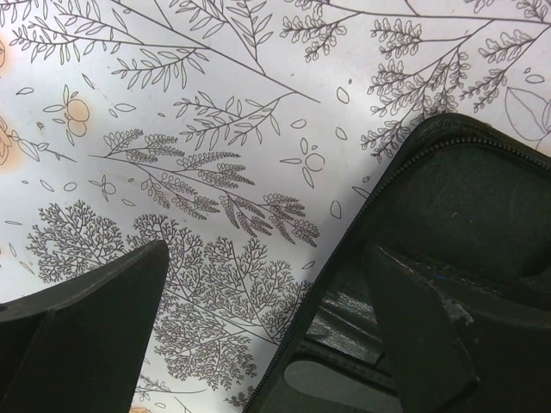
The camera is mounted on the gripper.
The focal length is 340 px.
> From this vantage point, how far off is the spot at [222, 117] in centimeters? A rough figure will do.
14 cm
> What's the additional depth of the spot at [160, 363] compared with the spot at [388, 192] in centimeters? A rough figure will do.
6 cm
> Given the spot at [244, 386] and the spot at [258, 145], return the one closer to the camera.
the spot at [258, 145]
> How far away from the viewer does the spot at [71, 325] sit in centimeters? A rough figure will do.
8 cm
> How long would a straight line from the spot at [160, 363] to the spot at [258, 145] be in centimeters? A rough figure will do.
14 cm
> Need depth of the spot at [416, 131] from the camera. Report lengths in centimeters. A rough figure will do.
13 cm
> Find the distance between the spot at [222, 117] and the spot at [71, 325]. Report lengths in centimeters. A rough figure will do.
10 cm
